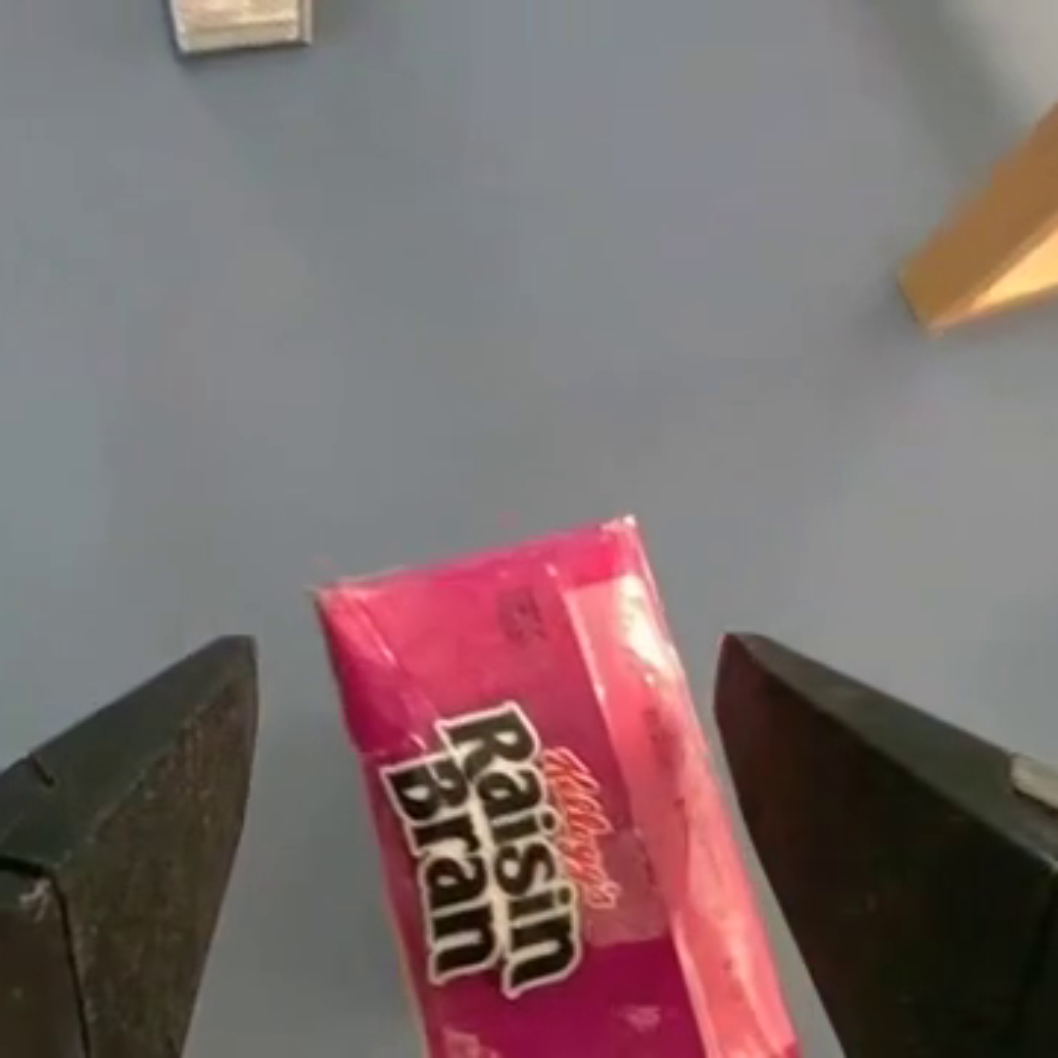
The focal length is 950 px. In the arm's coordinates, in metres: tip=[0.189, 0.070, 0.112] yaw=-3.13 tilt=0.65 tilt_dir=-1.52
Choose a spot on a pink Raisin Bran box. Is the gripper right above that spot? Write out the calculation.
Pink Raisin Bran box: pixel (559, 777)
Going straight down, the gripper lands at: (498, 690)
Gap right in the picture: about 0.007 m
Gap up in the picture: about -0.010 m
Picture right, in the arm's axes = (cos(yaw), sin(yaw)) = (cos(-3.13), sin(-3.13)) = (-1.000, -0.012)
Picture up, in the arm's axes = (-sin(yaw), cos(yaw)) = (0.012, -1.000)
Move = gap right * picture right + gap up * picture up = 0.007 * (-1.000, -0.012) + (-0.010) * (0.012, -1.000) = (-0.007, 0.010) m
New position = tip + move = (0.189, 0.070) + (-0.007, 0.010) = (0.182, 0.080) m
Distance to move = sqrt((-0.007)^2 + 0.010^2) = 0.012 m
Lined up (within 0.02 m)? 0.012 < 0.02, so yes
